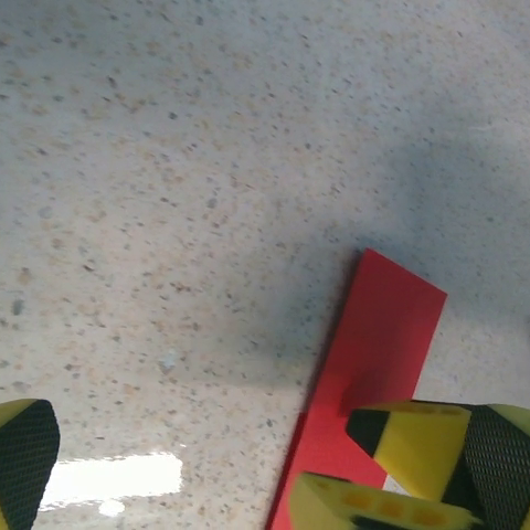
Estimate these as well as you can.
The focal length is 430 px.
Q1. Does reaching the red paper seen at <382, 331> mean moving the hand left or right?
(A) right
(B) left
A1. A

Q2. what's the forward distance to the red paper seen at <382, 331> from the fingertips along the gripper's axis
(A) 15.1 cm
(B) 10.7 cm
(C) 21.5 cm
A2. A

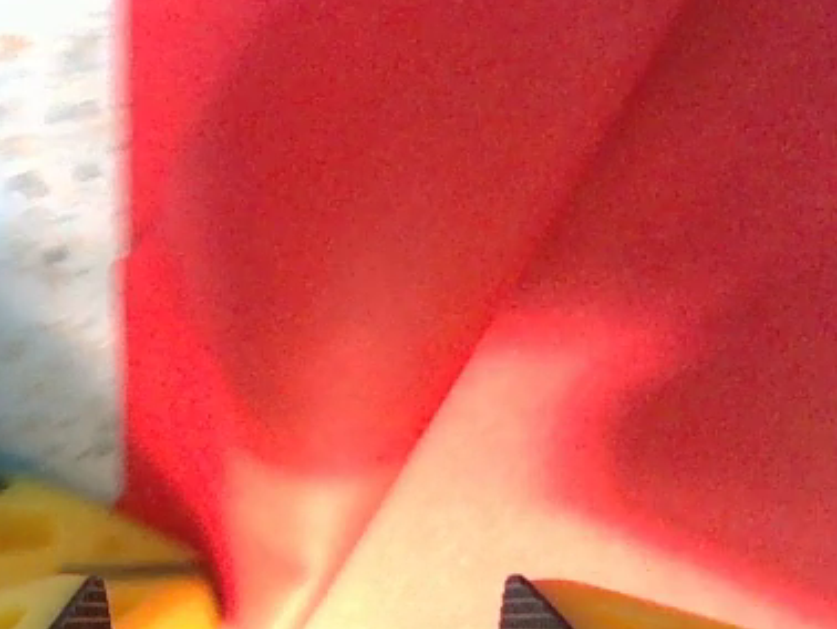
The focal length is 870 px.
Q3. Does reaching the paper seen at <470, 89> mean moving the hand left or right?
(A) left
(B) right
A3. B

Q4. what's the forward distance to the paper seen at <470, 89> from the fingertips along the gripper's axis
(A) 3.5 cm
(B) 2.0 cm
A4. B

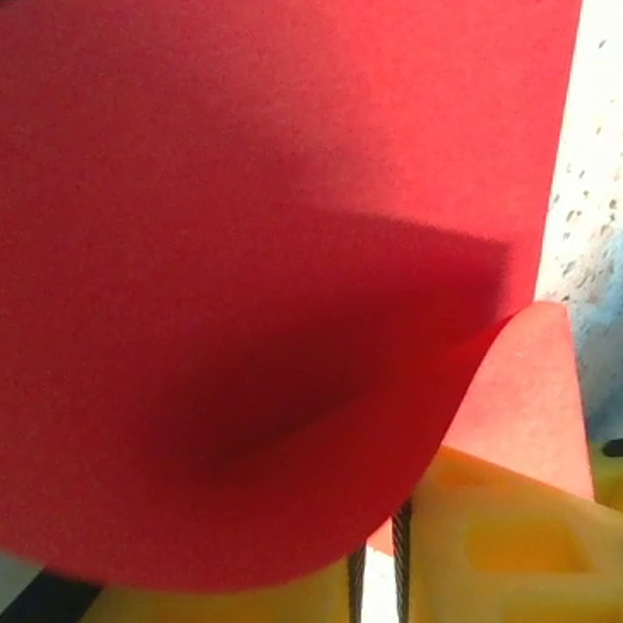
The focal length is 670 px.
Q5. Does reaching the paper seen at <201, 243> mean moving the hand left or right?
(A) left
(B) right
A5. A

